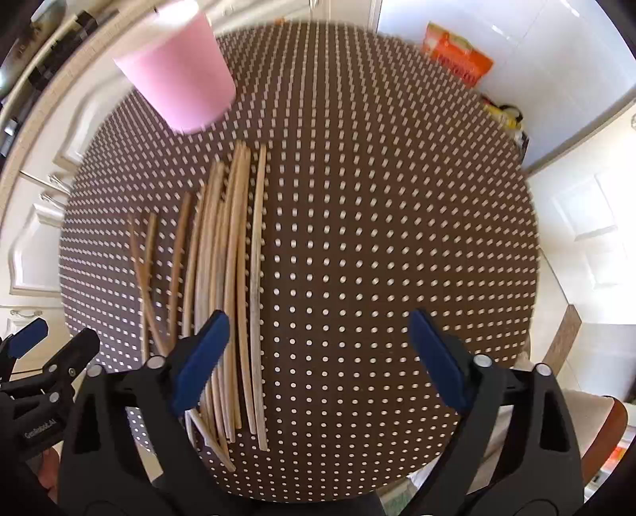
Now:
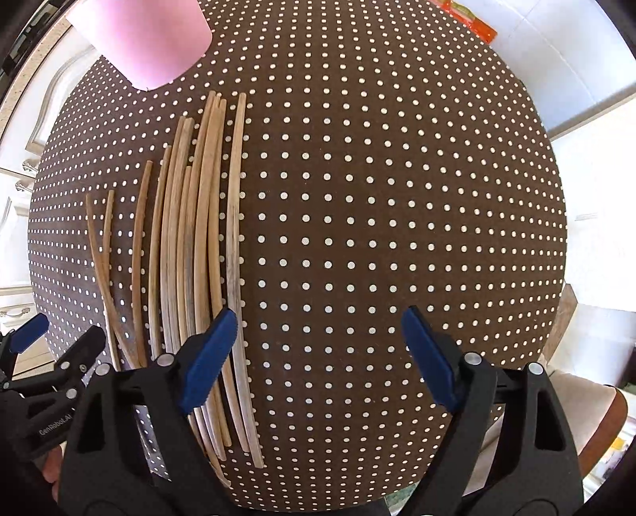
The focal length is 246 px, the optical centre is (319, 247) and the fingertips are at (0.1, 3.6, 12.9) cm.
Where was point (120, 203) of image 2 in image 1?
[161, 225]
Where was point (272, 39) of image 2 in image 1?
[285, 98]
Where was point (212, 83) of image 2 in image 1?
[238, 133]
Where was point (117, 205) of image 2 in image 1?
[159, 226]
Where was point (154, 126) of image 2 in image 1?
[191, 164]
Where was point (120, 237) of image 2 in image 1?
[161, 252]
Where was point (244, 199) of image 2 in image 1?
[265, 229]
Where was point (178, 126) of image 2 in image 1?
[212, 168]
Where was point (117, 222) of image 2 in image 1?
[159, 240]
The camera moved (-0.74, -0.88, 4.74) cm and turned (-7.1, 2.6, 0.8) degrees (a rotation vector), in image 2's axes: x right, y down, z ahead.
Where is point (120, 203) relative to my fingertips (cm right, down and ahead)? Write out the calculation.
In image 1: (161, 225)
Lens distortion: too large to triangulate
Estimated depth ≈ 13.6 cm
Right of the camera ≈ -14.9 cm
Down from the camera ≈ -3.3 cm
From the fingertips = (right, down, depth) − fingertips = (-14.9, -3.3, 13.6) − (0.1, 3.6, 12.9) = (-15.0, -6.9, 0.7) cm
Between the fingers? no
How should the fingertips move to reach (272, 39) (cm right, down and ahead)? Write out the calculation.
In image 1: (285, 98)
Lens distortion: too large to triangulate
Estimated depth ≈ 14.0 cm
Right of the camera ≈ -3.8 cm
Down from the camera ≈ -16.5 cm
From the fingertips = (right, down, depth) − fingertips = (-3.8, -16.5, 14.0) − (0.1, 3.6, 12.9) = (-3.9, -20.1, 1.1) cm
Between the fingers? no
